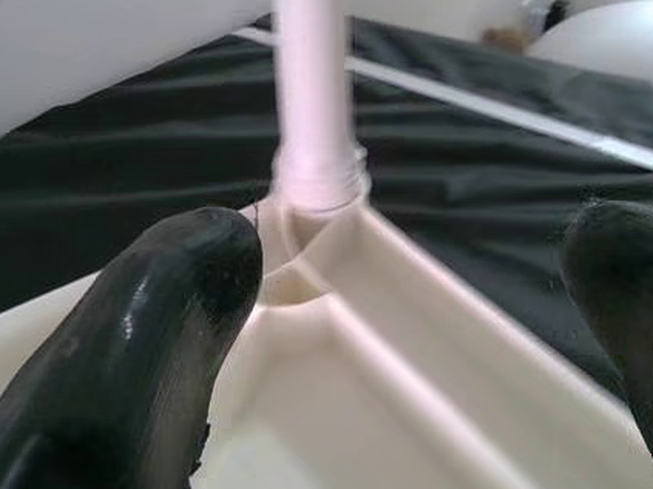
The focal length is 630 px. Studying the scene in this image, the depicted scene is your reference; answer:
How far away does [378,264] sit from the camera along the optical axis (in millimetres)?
332

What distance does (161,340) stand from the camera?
6.8cm

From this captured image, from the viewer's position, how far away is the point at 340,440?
0.850 feet

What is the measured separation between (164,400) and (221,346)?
0.022m

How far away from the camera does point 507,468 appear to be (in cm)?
23.9

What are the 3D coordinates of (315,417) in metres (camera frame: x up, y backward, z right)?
(-0.071, -0.268, -0.004)

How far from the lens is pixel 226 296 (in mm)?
88

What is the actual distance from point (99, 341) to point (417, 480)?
0.669 ft

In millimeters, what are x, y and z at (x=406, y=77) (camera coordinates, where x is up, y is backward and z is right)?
(152, -562, 73)

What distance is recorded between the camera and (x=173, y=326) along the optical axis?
0.231ft

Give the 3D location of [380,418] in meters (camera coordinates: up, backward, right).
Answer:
(-0.071, -0.263, 0.023)

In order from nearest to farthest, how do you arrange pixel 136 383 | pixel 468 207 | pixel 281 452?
1. pixel 136 383
2. pixel 281 452
3. pixel 468 207

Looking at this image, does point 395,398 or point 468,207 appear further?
point 468,207

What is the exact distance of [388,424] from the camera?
0.261 m

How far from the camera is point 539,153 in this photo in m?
0.457

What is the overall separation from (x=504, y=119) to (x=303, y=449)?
13.24 inches

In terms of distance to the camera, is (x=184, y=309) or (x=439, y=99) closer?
(x=184, y=309)

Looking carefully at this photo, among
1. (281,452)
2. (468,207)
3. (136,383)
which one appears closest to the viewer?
(136,383)

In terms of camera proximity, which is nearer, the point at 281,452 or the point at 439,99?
the point at 281,452

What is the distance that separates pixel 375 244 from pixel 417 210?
0.234 feet

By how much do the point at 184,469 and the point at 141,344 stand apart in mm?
20

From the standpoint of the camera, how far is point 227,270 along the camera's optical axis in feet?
0.286

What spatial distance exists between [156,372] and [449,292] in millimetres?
245
